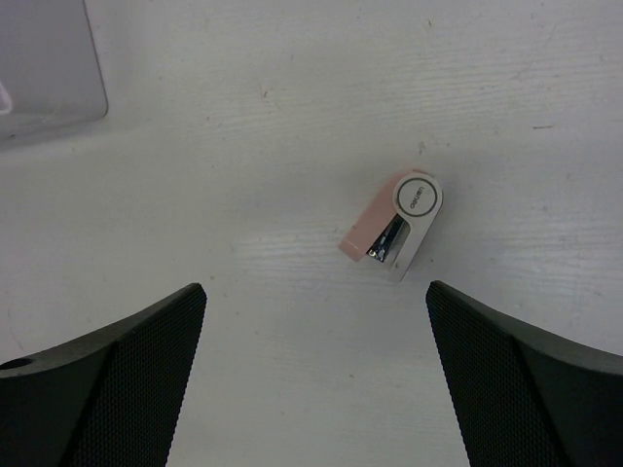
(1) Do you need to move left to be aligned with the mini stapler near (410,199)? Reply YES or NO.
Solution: NO
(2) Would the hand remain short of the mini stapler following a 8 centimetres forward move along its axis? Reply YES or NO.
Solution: NO
